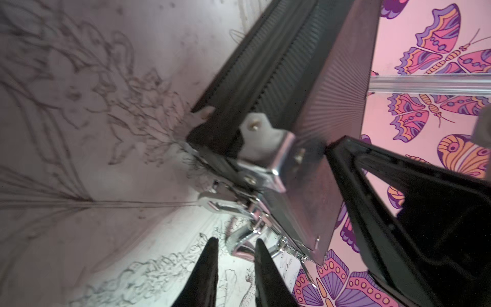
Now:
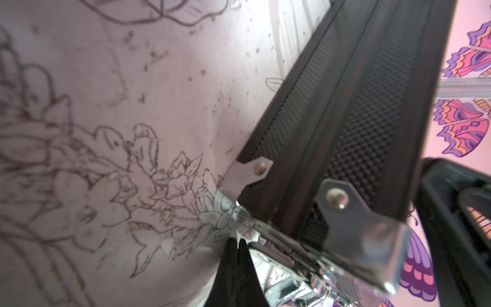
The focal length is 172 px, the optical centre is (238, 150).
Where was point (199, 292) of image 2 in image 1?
[169, 203]
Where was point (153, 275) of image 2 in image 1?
[128, 171]
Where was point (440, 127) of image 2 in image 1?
[393, 117]
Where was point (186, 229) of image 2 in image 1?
[158, 140]
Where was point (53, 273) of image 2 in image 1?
[45, 134]
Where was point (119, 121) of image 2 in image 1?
[100, 23]
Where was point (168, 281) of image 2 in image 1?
[141, 181]
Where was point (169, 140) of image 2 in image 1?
[142, 54]
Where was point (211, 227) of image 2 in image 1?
[179, 147]
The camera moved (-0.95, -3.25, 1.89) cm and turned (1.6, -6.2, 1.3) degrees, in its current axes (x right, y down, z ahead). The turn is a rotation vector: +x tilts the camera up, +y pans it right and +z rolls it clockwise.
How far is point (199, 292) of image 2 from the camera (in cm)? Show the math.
Same point in image 1: (169, 203)
Lens distortion: small, but non-square pixels can throw off triangulation
Depth: about 8.5 cm
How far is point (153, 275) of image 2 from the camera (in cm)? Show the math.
Same point in image 1: (128, 171)
Lens distortion: small, but non-square pixels can throw off triangulation
Depth: about 6.6 cm
